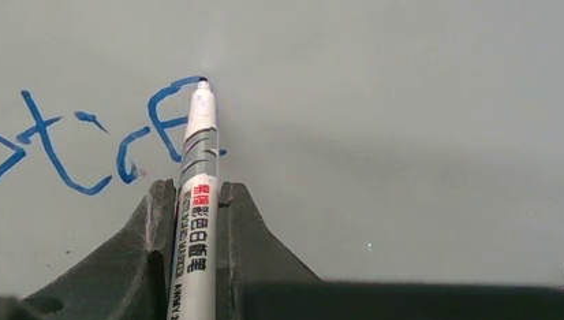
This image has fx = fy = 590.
I'd like the distance from the camera to the surface at (464, 48). Answer in a sentence.
Along the camera's viewing axis, the surface at (464, 48) is 19.8cm out.
Range to the surface at (66, 108)? Answer in a sentence.
In camera coordinates, the surface at (66, 108) has a depth of 20.0cm.
distance from camera to the surface at (525, 263)? Answer in a sentence.
Along the camera's viewing axis, the surface at (525, 263) is 24.8cm out.
How far is the surface at (58, 71) from where the picture was taken? Tell me briefly.
The surface at (58, 71) lies at roughly 19.2cm from the camera.
What is the distance between the surface at (226, 203) and the surface at (525, 263), measured point to point? Tell me briefly.
The surface at (226, 203) and the surface at (525, 263) are 16.8cm apart.
Which is closer to where the photo was taken from, the surface at (226, 203) or the surface at (111, 276)? Answer in a sentence.
Weighing the surface at (226, 203) against the surface at (111, 276) for camera distance, the nearer is the surface at (111, 276).
What's the 3D distance the surface at (66, 108) to the surface at (309, 51)? Answer in a sentence.
The estimated distance from the surface at (309, 51) to the surface at (66, 108) is 8.6cm.
Taking depth into account, what's the distance between the surface at (58, 71) and the surface at (111, 276)? Answer in a sentence.
A straight line from the surface at (58, 71) to the surface at (111, 276) would be 12.8cm long.
